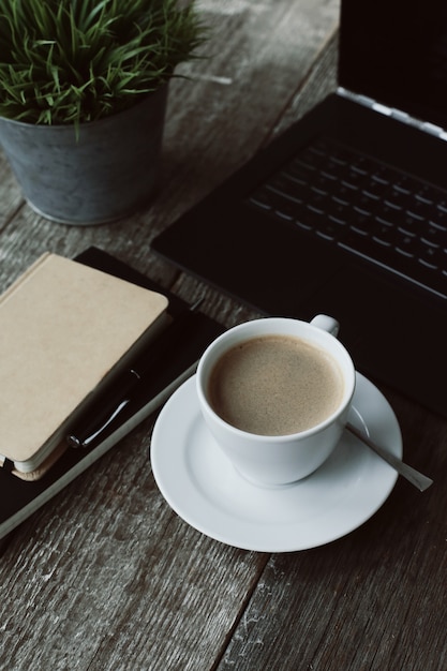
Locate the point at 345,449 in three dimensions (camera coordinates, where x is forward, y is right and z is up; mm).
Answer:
(569, 93, -87)

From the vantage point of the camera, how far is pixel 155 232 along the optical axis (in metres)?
0.79

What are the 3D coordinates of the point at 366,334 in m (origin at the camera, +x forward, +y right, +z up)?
(0.65, 0.12, 0.00)

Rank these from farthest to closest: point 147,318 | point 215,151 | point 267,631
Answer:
point 215,151 > point 147,318 > point 267,631

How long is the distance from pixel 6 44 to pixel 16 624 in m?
0.50

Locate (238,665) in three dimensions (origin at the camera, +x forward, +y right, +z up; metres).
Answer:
(0.50, 0.01, -0.22)

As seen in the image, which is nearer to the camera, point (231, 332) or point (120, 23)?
point (231, 332)

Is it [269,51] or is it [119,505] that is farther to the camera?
[269,51]

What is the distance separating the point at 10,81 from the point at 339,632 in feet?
1.73

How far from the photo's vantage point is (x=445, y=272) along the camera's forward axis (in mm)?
689

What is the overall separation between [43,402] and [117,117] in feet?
0.93

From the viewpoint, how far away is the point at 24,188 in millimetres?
794

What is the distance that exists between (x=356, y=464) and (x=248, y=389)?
99mm

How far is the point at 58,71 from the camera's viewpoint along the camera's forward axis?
664 millimetres

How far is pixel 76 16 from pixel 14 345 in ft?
1.05

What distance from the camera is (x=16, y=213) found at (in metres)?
0.82

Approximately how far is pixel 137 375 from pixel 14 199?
1.10ft

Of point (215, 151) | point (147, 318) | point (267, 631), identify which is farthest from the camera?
point (215, 151)

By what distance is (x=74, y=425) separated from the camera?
59cm

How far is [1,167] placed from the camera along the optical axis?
896 millimetres

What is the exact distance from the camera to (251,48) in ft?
3.34

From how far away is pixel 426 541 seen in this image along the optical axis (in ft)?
1.80

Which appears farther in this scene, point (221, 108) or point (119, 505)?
point (221, 108)
